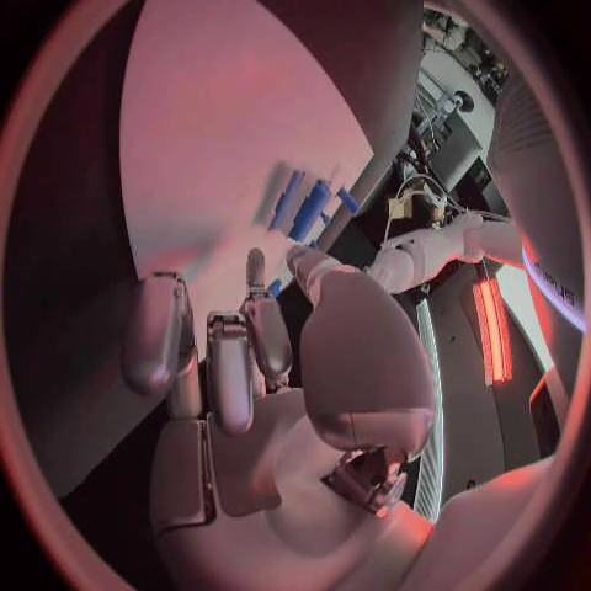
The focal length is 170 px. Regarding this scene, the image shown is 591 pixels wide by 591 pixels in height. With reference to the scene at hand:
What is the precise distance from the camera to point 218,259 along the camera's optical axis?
142mm

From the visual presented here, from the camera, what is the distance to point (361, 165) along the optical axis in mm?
267

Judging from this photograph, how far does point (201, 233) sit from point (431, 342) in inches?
112.85

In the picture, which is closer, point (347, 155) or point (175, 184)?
point (175, 184)

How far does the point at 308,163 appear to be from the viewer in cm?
14.5

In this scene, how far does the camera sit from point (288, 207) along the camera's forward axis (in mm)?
151

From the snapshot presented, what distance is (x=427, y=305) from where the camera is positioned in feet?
7.705

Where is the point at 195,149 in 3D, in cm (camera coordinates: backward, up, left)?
(-6.1, 5.7, 4.8)

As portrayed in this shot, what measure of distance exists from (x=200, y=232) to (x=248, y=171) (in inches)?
1.86

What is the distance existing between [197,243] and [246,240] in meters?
0.060

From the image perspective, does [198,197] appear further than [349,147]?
No

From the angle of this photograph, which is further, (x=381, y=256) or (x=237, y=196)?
(x=381, y=256)

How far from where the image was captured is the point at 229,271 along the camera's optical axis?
173 millimetres

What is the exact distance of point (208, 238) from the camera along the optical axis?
114mm

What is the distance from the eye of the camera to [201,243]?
0.362ft

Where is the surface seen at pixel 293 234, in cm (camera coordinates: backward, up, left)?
(-18.6, 5.5, -0.1)

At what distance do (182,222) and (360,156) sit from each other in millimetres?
280

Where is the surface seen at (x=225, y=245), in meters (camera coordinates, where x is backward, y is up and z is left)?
(-0.138, 0.035, 0.059)

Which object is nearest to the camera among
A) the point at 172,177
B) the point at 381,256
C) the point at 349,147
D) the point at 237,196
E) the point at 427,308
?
the point at 172,177

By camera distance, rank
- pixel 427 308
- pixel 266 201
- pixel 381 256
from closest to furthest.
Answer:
1. pixel 266 201
2. pixel 381 256
3. pixel 427 308

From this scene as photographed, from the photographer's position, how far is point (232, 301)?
233mm

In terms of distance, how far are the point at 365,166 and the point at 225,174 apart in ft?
1.059

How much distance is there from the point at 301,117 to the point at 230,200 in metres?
0.072
